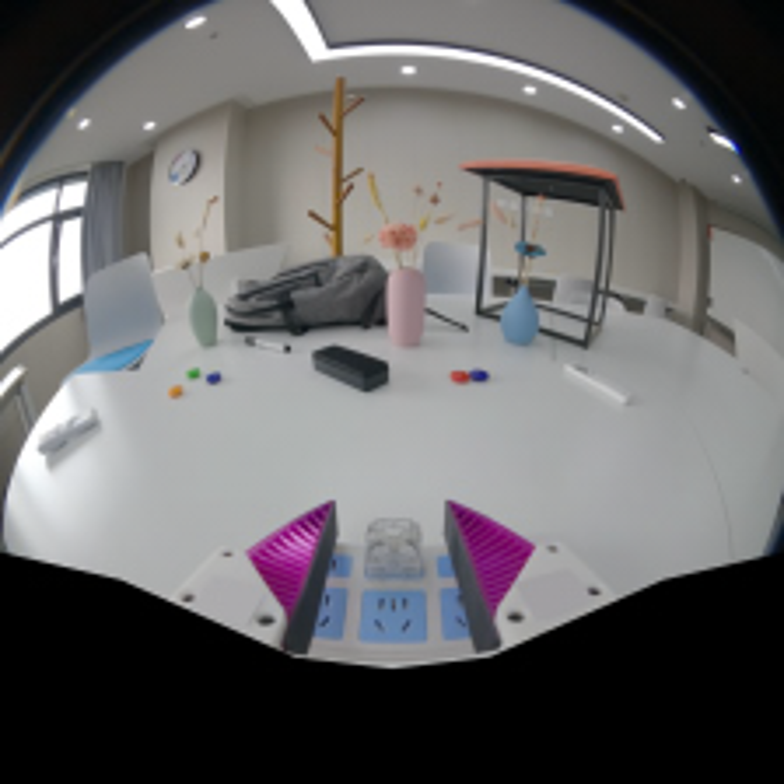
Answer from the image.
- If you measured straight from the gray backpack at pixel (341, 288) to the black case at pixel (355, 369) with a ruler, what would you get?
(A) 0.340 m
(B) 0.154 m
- (A) 0.340 m
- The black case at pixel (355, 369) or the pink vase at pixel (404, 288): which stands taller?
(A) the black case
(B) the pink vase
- (B) the pink vase
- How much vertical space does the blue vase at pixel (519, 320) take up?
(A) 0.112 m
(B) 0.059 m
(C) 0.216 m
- (A) 0.112 m
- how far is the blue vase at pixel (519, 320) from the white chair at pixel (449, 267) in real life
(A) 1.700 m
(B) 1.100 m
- (B) 1.100 m
